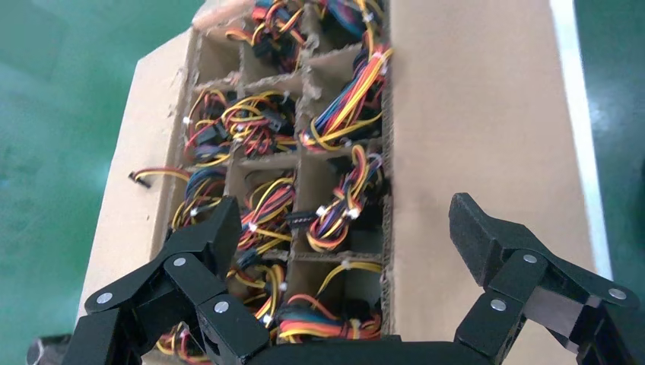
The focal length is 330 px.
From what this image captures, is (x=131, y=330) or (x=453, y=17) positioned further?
(x=453, y=17)

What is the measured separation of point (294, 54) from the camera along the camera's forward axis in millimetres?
364

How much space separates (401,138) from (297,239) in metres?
0.114

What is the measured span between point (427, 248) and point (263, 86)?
0.232 metres

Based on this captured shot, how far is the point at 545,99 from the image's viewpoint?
9.16 inches

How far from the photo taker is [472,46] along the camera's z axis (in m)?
0.248

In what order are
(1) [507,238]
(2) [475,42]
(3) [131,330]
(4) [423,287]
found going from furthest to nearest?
(2) [475,42], (4) [423,287], (1) [507,238], (3) [131,330]

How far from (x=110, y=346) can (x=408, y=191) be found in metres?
0.187

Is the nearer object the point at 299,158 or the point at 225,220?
the point at 225,220

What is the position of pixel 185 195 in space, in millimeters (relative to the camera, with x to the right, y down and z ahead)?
(-144, 9, 345)

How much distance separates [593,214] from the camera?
0.697ft

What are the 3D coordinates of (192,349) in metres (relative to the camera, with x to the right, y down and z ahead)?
(-0.111, 0.138, 0.279)

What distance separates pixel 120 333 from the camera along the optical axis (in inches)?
3.37

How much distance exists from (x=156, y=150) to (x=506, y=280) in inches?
15.04

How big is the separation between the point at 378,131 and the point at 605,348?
0.224m

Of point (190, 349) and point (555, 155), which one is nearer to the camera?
point (555, 155)

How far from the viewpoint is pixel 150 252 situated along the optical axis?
337 mm

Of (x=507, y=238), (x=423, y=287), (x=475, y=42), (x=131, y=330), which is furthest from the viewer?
(x=475, y=42)

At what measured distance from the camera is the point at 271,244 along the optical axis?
0.283 meters

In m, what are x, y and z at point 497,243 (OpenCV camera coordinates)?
(0.060, 0.020, 0.113)

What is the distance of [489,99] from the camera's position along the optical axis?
23.5cm

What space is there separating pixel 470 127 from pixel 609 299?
16.1 cm

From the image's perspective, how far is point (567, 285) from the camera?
3.88 inches
